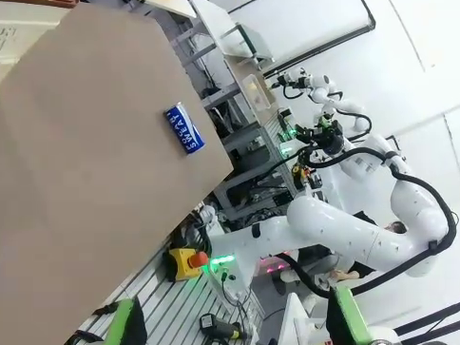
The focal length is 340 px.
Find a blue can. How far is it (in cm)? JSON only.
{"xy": [182, 126], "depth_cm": 87.2}
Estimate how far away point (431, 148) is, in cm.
391.4
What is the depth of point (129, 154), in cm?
67.9
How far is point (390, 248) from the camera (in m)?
0.858
